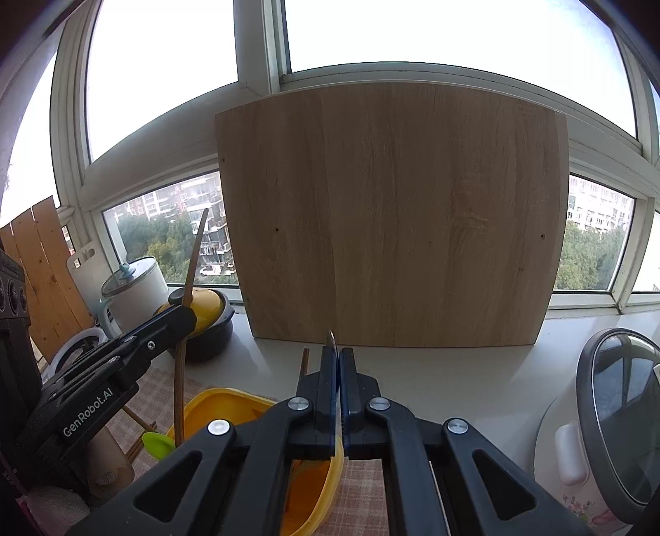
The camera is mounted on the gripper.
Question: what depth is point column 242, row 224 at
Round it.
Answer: roughly 37cm

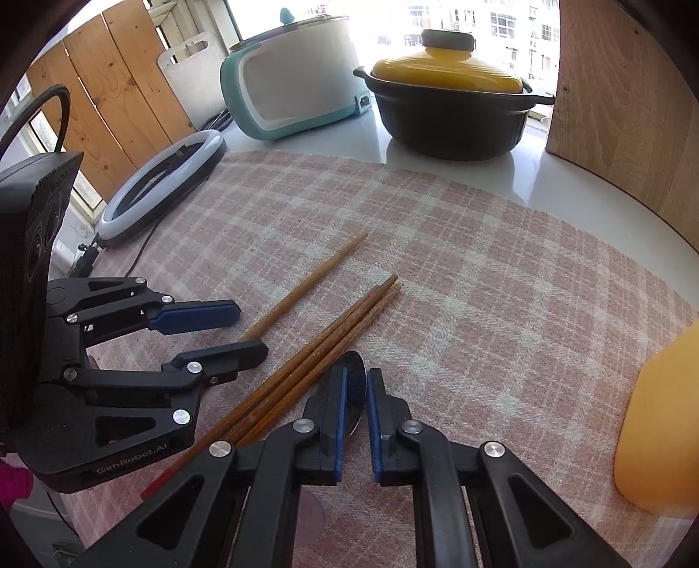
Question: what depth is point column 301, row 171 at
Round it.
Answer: roughly 23cm

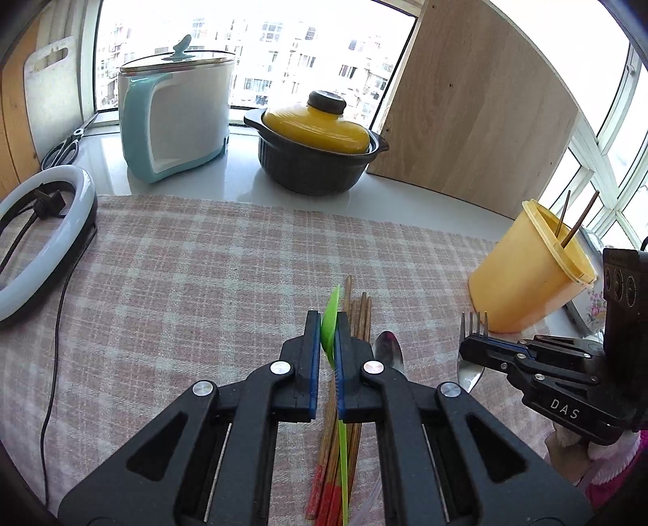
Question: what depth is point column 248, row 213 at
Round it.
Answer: roughly 26cm

